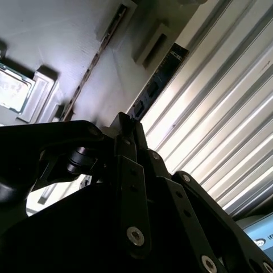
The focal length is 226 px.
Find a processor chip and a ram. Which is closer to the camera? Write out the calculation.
Processor chip: at (7, 85), depth ≈ 19.4 cm
Ram: at (158, 77), depth ≈ 13.9 cm
Depths: 13.9 < 19.4
Closer to the camera: ram
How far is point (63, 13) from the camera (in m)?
0.177
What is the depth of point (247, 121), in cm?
23.8
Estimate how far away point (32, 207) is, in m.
0.298
